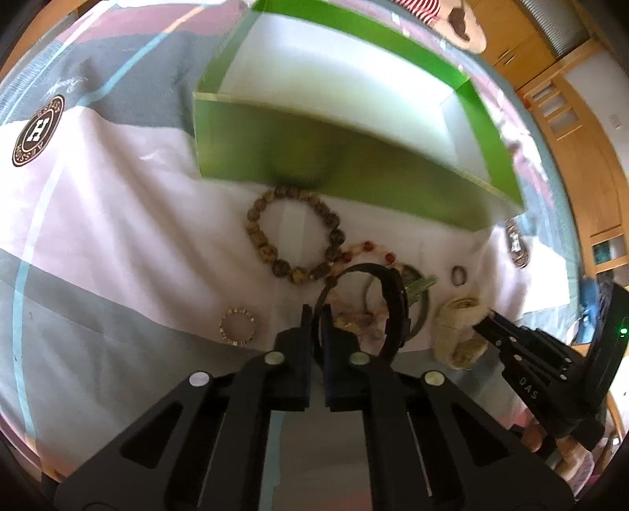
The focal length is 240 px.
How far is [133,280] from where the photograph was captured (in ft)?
0.364

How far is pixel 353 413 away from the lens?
0.456 ft

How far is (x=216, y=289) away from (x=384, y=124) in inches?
8.47

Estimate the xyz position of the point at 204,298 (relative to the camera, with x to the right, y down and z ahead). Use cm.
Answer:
(-6.3, 2.7, 12.6)

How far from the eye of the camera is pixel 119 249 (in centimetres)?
11.0

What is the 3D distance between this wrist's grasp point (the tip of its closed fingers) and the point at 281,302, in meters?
0.023

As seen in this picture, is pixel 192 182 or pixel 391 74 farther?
pixel 391 74

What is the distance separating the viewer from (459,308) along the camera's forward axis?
0.172m

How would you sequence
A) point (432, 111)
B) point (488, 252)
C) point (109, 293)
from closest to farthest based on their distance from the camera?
point (109, 293), point (488, 252), point (432, 111)

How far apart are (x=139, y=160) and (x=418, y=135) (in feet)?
0.883

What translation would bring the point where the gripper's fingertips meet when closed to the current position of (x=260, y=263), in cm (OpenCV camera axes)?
(-3.2, -2.7, 1.2)

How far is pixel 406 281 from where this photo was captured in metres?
0.173

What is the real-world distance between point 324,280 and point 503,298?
0.247 meters

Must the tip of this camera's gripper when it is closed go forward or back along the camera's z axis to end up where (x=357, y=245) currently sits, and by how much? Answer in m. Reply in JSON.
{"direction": "forward", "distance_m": 0.039}

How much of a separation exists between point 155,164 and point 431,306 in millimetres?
237

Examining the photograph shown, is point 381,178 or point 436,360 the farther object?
point 436,360

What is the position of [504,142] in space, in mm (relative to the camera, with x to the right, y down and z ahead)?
(207, -118, 184)

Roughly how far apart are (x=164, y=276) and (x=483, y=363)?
0.300 metres

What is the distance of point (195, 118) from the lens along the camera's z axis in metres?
0.090

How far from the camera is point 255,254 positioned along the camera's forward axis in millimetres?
143

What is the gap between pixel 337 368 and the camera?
7.6cm

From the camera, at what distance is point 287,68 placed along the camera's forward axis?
0.191m

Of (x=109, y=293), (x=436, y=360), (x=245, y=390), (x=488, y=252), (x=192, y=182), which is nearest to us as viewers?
(x=245, y=390)

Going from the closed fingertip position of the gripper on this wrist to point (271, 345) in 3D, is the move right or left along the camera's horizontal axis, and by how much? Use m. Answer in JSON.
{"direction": "left", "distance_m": 0.025}

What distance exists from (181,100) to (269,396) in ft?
0.679

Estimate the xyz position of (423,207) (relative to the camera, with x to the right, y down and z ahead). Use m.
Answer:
(0.088, -0.035, 0.179)

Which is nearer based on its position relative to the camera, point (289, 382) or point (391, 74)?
point (289, 382)
